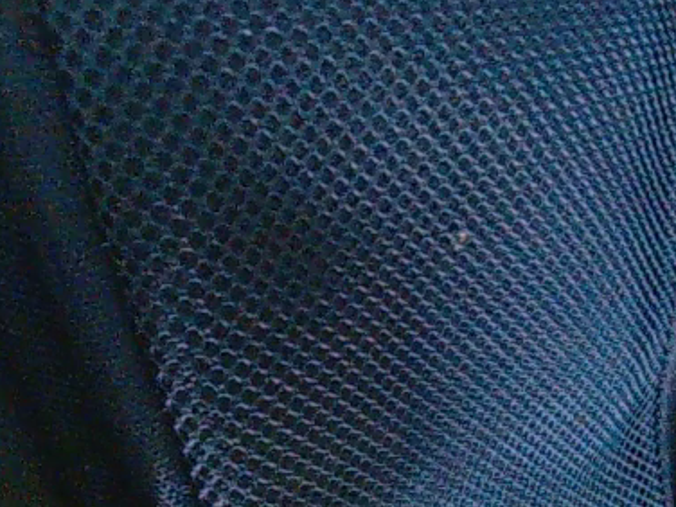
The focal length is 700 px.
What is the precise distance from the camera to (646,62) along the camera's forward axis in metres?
0.099

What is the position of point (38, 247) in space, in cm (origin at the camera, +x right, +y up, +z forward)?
(-3.2, 0.1, 7.5)

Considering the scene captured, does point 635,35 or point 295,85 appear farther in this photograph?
point 635,35

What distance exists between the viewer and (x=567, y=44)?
0.091m

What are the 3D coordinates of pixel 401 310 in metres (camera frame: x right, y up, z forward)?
(0.008, -0.007, 0.089)

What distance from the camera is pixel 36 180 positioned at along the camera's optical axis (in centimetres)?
7.1

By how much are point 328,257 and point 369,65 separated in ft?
0.073

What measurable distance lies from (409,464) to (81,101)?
6.2 cm

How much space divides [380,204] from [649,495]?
85 millimetres

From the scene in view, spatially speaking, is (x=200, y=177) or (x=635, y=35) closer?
(x=200, y=177)

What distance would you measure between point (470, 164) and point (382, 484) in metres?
0.044

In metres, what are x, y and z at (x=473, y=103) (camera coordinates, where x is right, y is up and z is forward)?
(0.017, 0.018, 0.086)

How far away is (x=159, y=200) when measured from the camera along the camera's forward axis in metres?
0.073

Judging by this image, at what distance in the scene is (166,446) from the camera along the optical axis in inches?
3.15

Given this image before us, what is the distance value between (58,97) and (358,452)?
55 mm

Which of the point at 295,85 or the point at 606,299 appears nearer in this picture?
the point at 295,85

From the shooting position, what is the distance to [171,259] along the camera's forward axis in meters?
0.075

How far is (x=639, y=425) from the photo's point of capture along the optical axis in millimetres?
120

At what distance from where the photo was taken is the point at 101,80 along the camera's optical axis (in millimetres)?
68

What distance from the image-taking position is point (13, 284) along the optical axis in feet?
0.257
